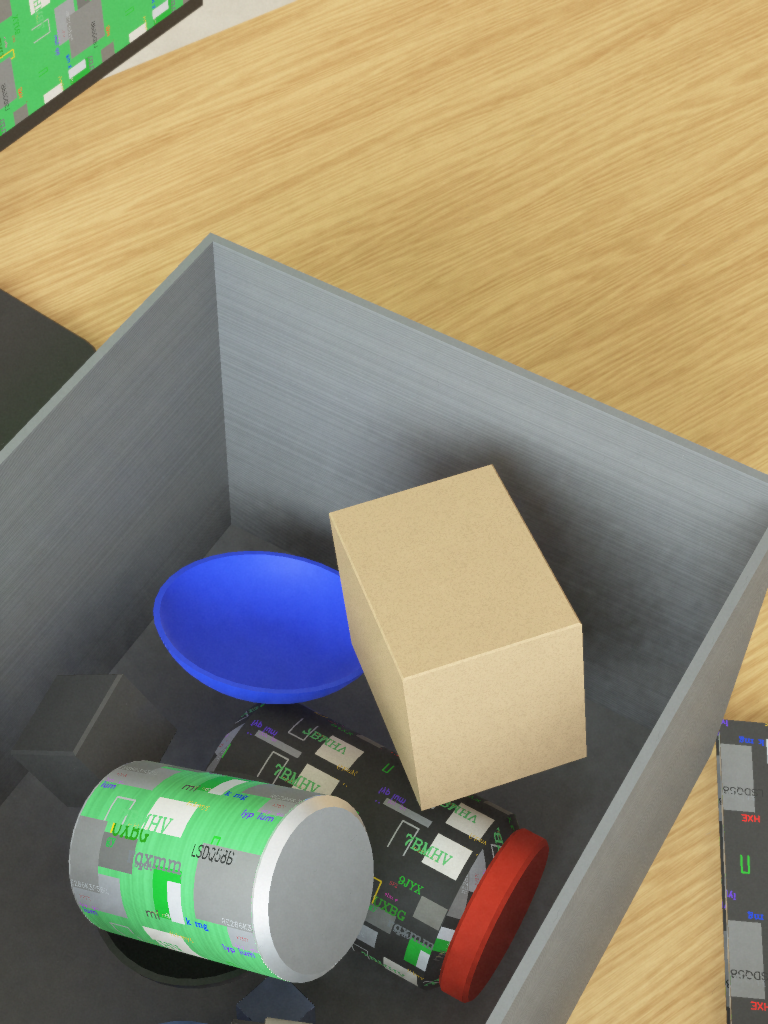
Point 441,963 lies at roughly 77.5cm from the camera.
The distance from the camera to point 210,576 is 87.3cm.
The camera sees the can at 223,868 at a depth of 67.6cm.
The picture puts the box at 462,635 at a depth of 70.9cm.
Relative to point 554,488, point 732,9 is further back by 49.6cm.
